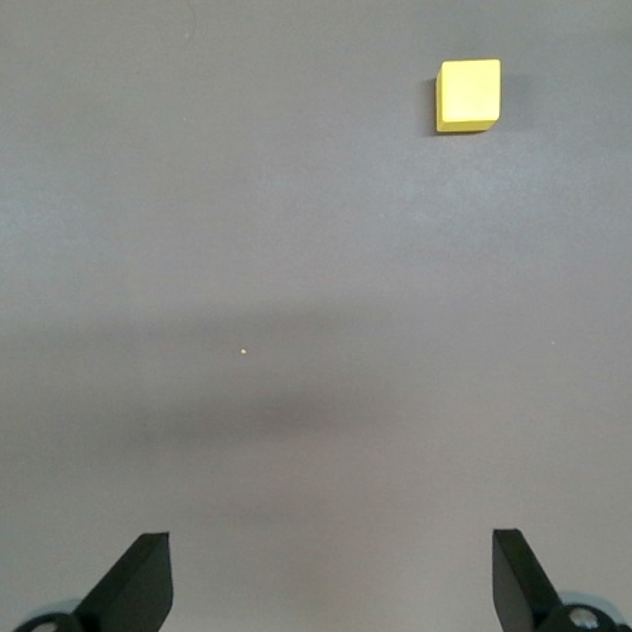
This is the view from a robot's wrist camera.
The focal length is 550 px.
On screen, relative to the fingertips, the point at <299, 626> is lower.
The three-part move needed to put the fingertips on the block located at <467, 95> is 0.10 meters to the right, 0.23 meters up and 0.33 meters forward.
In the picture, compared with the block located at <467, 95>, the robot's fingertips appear lower.
